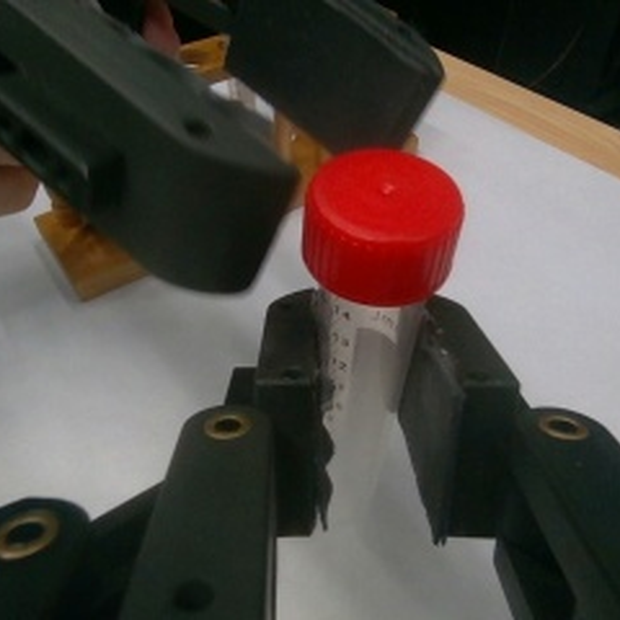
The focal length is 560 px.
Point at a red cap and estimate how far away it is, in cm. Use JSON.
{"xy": [386, 200], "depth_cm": 6.0}
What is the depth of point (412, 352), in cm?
8.4
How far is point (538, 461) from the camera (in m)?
0.06
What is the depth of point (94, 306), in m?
0.29
